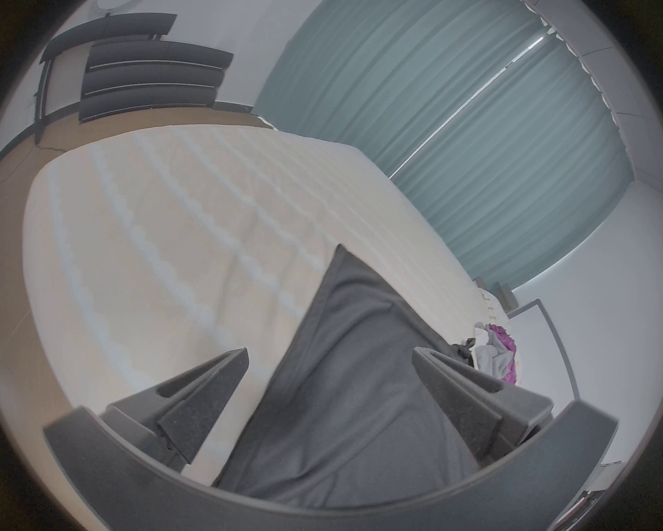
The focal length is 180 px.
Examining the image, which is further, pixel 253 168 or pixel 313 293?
pixel 253 168

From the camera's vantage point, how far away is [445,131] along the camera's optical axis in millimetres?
1019

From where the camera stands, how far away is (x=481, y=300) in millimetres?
1070

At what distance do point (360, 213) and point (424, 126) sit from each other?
128.6 cm

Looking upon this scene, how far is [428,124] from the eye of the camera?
104.8 cm

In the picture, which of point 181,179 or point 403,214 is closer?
point 181,179

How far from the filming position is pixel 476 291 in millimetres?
1120

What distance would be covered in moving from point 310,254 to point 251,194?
0.14 metres

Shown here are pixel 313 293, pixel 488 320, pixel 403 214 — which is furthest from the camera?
pixel 488 320

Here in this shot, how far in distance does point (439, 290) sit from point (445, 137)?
1290mm

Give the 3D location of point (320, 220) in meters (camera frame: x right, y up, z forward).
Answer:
(-0.019, 0.084, 0.330)

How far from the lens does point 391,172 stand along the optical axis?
136.7 cm

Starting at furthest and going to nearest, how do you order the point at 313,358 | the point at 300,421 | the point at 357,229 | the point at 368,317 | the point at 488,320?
1. the point at 488,320
2. the point at 357,229
3. the point at 368,317
4. the point at 313,358
5. the point at 300,421

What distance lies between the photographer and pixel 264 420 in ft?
0.38

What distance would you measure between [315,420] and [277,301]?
12.9 centimetres

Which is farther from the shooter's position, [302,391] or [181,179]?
[181,179]

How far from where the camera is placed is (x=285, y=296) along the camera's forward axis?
202 mm

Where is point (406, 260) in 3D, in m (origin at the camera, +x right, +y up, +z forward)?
(0.211, 0.013, 0.480)

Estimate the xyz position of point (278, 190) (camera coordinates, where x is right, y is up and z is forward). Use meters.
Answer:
(-0.095, 0.136, 0.304)

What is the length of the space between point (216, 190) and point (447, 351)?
21.41 inches

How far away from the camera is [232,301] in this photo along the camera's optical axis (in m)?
0.16

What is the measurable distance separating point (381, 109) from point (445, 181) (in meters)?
0.78

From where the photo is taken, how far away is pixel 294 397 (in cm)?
14.1
